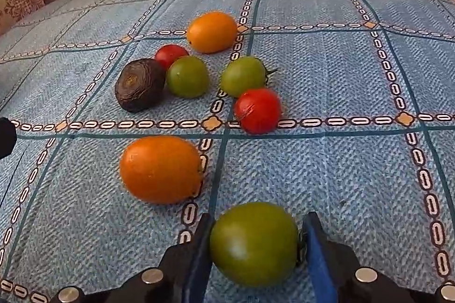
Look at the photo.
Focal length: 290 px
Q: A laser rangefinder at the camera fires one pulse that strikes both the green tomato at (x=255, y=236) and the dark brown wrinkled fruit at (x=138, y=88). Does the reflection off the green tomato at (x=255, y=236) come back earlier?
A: yes
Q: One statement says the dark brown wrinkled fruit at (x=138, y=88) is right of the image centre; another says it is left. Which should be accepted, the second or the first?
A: the second
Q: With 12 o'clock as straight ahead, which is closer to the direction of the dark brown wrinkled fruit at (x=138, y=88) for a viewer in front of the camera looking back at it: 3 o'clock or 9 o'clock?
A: 3 o'clock
